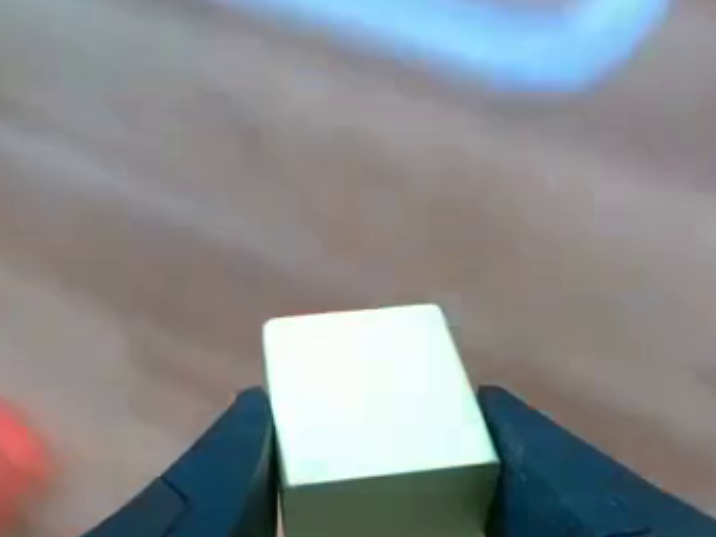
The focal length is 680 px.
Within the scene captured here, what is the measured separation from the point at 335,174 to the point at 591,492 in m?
0.146

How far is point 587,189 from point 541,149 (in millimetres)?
17

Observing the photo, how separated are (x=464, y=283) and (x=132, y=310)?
0.106 m

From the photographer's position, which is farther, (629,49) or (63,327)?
(63,327)

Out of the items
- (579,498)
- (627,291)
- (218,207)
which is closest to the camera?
(579,498)

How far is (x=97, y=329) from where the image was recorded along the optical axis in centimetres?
21.9

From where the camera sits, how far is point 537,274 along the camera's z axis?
0.194 meters

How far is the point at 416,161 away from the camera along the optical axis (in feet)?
0.659

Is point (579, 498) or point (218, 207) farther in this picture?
point (218, 207)

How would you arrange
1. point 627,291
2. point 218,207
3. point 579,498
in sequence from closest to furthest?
point 579,498
point 627,291
point 218,207

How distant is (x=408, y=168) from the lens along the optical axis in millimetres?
201

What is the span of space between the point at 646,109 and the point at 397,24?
73mm

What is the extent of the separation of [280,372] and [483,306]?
112 millimetres

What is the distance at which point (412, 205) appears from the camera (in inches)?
7.91

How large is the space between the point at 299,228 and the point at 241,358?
44mm

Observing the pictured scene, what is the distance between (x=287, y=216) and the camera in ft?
0.682

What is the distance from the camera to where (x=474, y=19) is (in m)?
0.198

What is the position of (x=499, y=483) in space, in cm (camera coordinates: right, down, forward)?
(1.8, 2.7, 8.5)

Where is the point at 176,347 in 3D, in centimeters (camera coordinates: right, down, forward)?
(-5.9, 2.6, 21.4)

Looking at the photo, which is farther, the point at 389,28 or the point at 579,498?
the point at 389,28

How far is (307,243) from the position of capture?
206 millimetres

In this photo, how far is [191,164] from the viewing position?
214mm

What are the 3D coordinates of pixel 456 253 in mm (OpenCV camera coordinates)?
(28, -4, 199)
